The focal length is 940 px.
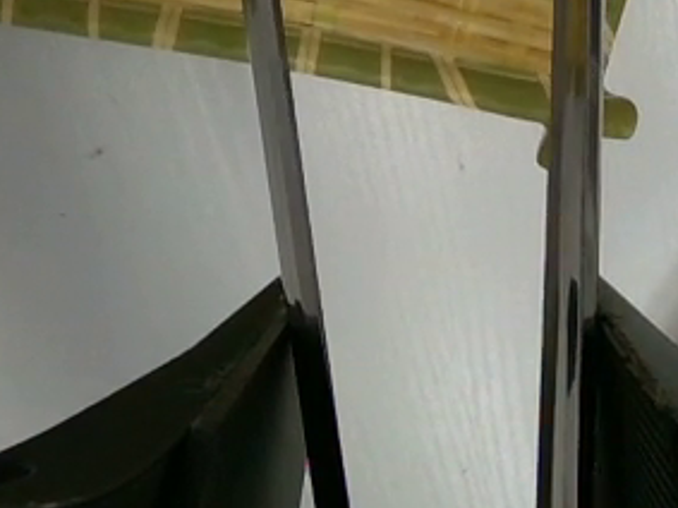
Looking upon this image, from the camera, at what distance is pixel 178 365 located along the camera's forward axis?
0.109 m

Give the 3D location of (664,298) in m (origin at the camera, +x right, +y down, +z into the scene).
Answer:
(0.094, 0.013, 0.265)

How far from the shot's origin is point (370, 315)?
0.259 m

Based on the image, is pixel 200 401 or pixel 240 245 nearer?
pixel 200 401

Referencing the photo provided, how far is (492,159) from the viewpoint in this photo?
0.763 ft

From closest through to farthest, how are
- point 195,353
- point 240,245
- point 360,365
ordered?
point 195,353 → point 240,245 → point 360,365

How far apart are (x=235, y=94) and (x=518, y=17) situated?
67mm

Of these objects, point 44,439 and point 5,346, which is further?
point 5,346

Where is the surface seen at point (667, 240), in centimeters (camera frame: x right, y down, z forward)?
(9.1, -0.4, 25.2)

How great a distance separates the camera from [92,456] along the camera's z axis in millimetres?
82

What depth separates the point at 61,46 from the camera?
207mm

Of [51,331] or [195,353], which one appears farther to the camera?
[51,331]

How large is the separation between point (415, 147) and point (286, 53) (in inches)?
1.80

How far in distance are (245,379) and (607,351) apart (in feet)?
0.146

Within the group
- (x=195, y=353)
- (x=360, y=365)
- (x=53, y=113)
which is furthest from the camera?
(x=360, y=365)

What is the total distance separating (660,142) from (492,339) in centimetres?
7.4

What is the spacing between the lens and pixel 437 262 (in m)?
0.250

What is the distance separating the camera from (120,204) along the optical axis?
23.2cm

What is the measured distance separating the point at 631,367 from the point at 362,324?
0.161 metres

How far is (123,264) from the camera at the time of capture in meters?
0.242

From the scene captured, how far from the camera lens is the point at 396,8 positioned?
194 mm

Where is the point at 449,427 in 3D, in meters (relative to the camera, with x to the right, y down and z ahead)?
(0.034, 0.052, 0.287)

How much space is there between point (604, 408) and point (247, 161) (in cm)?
13.0
